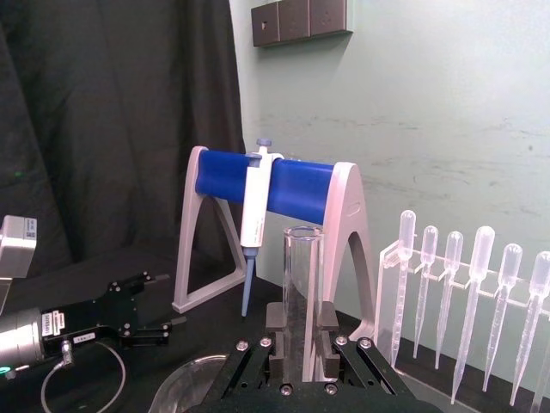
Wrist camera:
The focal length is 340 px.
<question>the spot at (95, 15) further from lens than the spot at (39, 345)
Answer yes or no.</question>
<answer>yes</answer>
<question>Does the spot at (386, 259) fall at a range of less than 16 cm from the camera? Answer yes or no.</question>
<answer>no</answer>
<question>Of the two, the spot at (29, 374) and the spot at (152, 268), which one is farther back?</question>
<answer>the spot at (152, 268)</answer>
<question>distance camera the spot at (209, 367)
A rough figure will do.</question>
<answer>32 cm</answer>
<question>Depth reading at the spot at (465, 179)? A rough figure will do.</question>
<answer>66 cm</answer>
